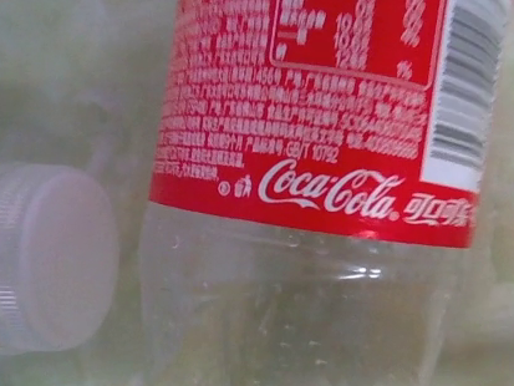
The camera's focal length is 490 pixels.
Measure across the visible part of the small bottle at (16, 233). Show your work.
Real size ~ 3.9 cm
Edges: (16, 163), (16, 353)
Size in the image = 353 - 163 = 190 px
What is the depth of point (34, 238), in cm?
9.2
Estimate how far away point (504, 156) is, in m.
0.13
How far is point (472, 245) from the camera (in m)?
0.13
